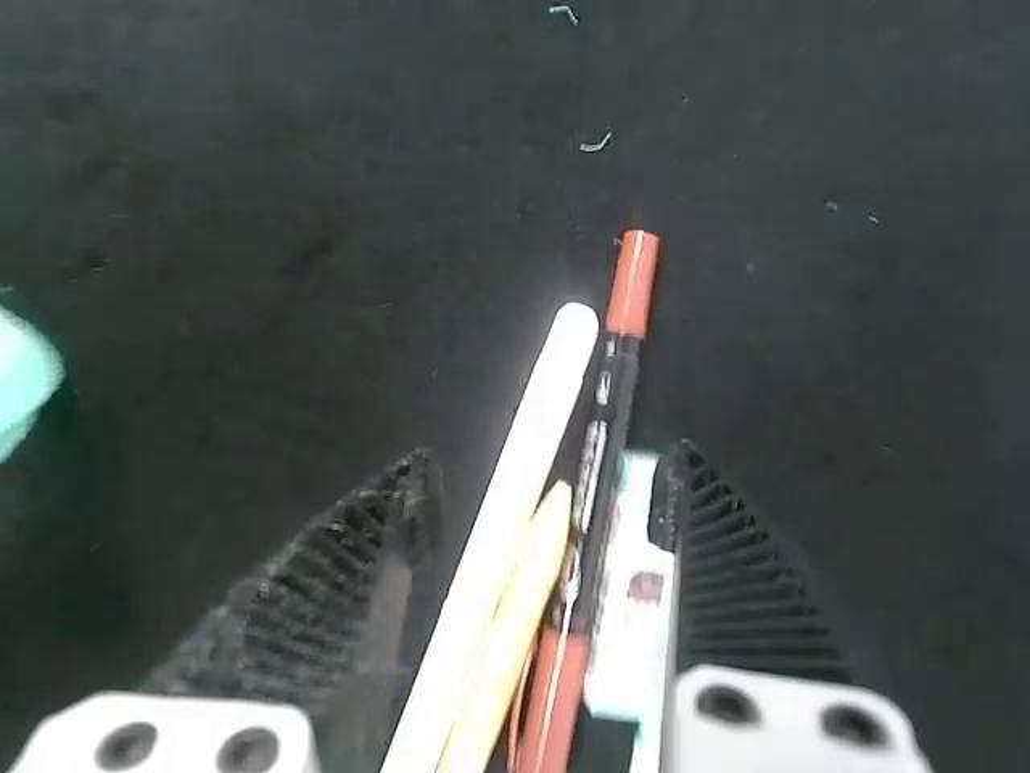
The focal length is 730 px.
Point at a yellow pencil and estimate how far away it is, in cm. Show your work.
Position in the image: (515, 620)
Edge pixels: (490, 623), (534, 640)
Size in the image = √((534 - 490)² + (640 - 623)²) = 47 px
True size ≈ 1.1 cm
Depth = focal length × true size / size in the image = 730 × 1.1 / 47 = 17.1 cm
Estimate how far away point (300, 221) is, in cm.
18.6
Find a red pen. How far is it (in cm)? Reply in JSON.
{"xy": [626, 297], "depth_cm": 18.5}
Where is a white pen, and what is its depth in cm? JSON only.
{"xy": [525, 435], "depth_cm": 18.2}
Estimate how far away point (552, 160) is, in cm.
19.0
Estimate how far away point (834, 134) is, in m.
0.194
